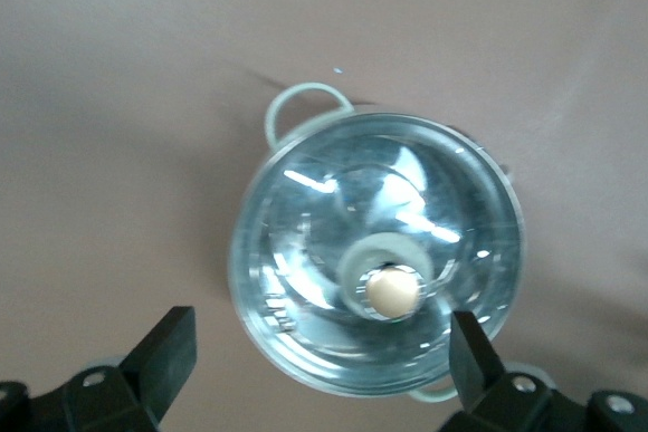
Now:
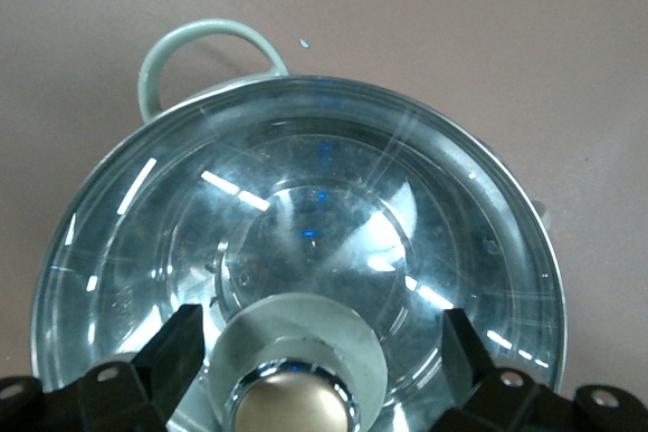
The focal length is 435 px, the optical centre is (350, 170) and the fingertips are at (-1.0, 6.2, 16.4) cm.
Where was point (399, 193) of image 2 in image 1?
[411, 165]
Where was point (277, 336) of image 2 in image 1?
[372, 256]
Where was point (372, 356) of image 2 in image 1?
[422, 259]
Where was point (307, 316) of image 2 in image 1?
[385, 243]
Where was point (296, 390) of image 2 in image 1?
[392, 277]
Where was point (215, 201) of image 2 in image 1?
[297, 191]
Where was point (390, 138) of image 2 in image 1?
[410, 139]
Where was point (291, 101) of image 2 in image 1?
[356, 127]
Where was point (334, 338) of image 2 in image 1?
[401, 253]
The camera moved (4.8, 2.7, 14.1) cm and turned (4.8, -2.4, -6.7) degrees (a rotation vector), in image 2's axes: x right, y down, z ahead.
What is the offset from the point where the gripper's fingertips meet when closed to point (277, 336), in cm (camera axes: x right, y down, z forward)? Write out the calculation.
Same point in image 1: (372, 256)
Lens distortion: small
Without the rotation = (372, 256) rotated by (-4.8, 2.4, 6.7) degrees = (378, 298)
Shift in x = 378 − 277 = 101 px
Pixels from centre = 378 − 350 = 28 px
Depth = (focal length × move right − pixels from centre × move ahead) ÷ shift = (435 × 4.8 − 28 × 14.1) ÷ 101 = (2088 − 394.8) ÷ 101 = 1693.2 ÷ 101 = 16.8 cm
Right of the camera = (x − centre x) × depth ÷ focal length = (277 − 350) × 16.8 ÷ 435 = -2.8 cm
Down from the camera = (y − centre y) × depth ÷ focal length = (336 − 170) × 16.8 ÷ 435 = 6.4 cm
From the fingertips = (right, down, depth) − fingertips = (-2.8, 6.4, 16.8) − (-1.0, 6.2, 16.4) = (-1.8, 0.2, 0.4) cm
Between the fingers? yes
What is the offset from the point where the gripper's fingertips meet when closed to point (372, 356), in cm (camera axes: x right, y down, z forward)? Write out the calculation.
Same point in image 1: (422, 259)
Lens distortion: small
Without the rotation = (422, 259) rotated by (-4.8, 2.4, 6.7) degrees = (429, 308)
Shift in x = 429 − 372 = 57 px
Pixels from centre = 429 − 350 = 79 px
Depth = (focal length × move right − pixels from centre × move ahead) ÷ shift = (435 × 4.8 − 79 × 14.1) ÷ 57 = (2088 − 1113.9) ÷ 57 = 974.1 ÷ 57 = 17.1 cm
Right of the camera = (x − centre x) × depth ÷ focal length = (372 − 350) × 17.1 ÷ 435 = 0.9 cm
Down from the camera = (y − centre y) × depth ÷ focal length = (356 − 170) × 17.1 ÷ 435 = 7.3 cm
From the fingertips = (right, down, depth) − fingertips = (0.9, 7.3, 17.1) − (-1.0, 6.2, 16.4) = (1.9, 1.1, 0.7) cm
Between the fingers? maybe
